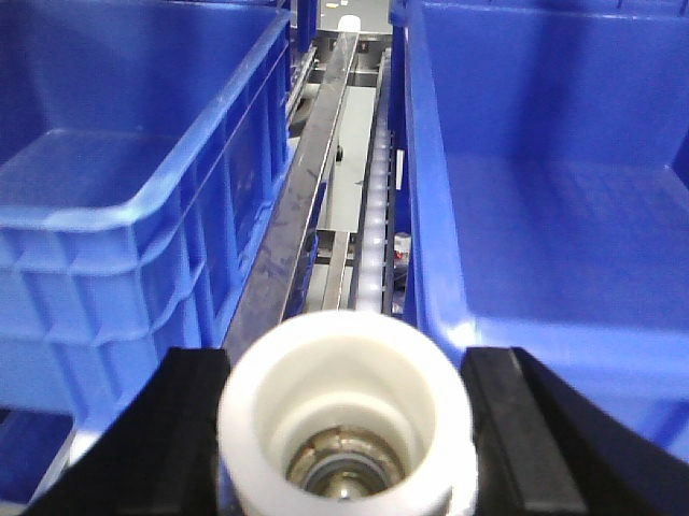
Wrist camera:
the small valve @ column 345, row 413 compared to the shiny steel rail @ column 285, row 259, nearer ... the small valve
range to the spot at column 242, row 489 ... 8.1 centimetres
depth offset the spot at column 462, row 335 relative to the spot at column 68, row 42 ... -44.2 centimetres
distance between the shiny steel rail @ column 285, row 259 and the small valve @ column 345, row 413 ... 34.3 centimetres
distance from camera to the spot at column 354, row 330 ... 10.5 centimetres
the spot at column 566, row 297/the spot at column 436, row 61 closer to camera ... the spot at column 566, row 297
